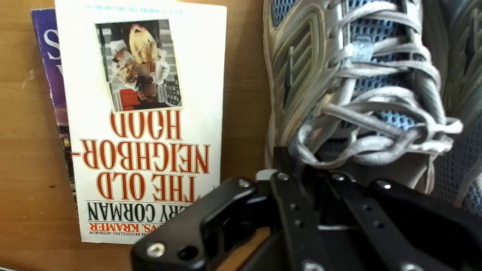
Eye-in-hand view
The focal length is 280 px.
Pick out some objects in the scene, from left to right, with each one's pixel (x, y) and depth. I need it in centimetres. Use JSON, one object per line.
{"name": "purple book", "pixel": [44, 22], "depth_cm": 19.0}
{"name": "white paperback book", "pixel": [143, 79], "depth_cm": 18.5}
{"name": "gray running shoe", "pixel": [355, 87], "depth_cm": 13.5}
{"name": "gray running shoe", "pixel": [458, 176], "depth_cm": 18.1}

